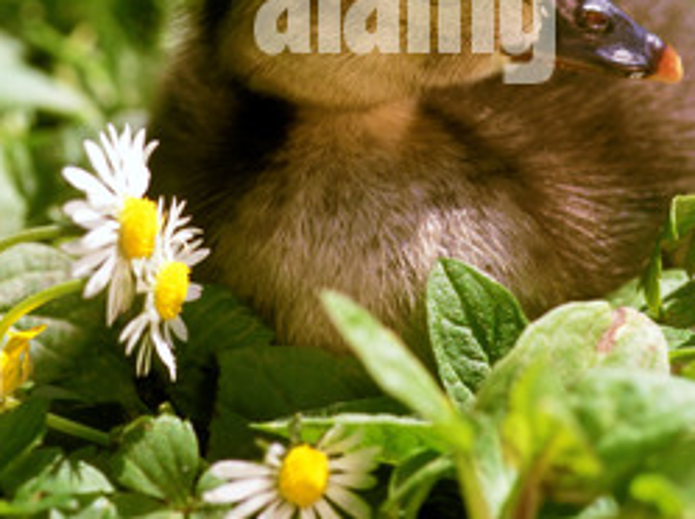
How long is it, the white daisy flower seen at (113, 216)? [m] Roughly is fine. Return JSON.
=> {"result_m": 0.02}
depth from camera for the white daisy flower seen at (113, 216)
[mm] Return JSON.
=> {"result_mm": 269}
